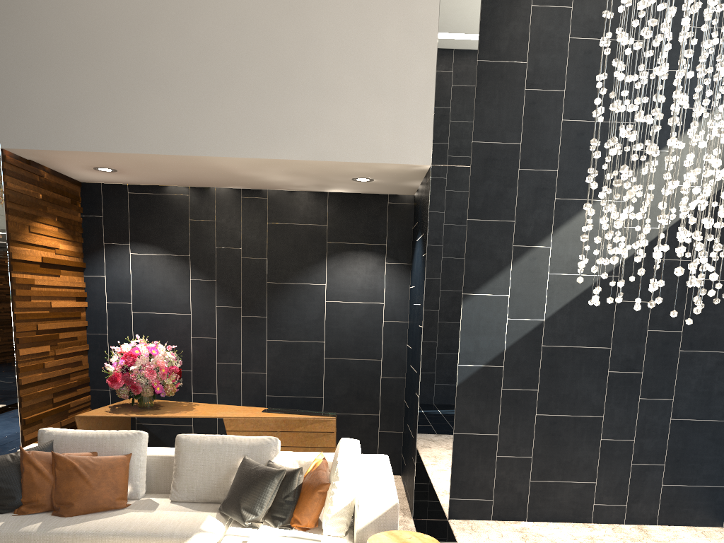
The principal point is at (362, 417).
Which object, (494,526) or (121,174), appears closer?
(494,526)

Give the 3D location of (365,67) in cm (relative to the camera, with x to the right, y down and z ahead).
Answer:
(2, -256, 446)

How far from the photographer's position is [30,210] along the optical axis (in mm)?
4947

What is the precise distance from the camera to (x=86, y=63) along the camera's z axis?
4.43 metres

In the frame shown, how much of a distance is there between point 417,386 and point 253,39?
9.32ft

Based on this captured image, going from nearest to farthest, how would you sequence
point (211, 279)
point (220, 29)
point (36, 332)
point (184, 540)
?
point (184, 540), point (220, 29), point (36, 332), point (211, 279)

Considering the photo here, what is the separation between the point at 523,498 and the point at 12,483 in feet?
12.3

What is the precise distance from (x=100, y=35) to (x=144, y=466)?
10.3 feet

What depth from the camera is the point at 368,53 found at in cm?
444

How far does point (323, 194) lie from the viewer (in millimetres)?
5848

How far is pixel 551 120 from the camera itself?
454cm

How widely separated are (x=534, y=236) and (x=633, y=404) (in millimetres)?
1579

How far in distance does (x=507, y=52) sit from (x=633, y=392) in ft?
9.01

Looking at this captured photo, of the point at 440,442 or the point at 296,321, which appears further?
the point at 296,321

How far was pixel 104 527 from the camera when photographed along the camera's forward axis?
3.56m

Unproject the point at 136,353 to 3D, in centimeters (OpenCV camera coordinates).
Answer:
(-196, -56, 528)

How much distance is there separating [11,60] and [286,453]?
11.4 feet

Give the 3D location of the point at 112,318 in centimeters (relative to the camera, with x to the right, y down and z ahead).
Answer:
(-248, -99, 604)

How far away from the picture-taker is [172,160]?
4725 millimetres

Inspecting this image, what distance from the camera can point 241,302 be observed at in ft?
19.8

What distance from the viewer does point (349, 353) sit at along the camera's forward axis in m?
6.13

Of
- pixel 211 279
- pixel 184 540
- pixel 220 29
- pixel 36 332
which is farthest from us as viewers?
pixel 211 279
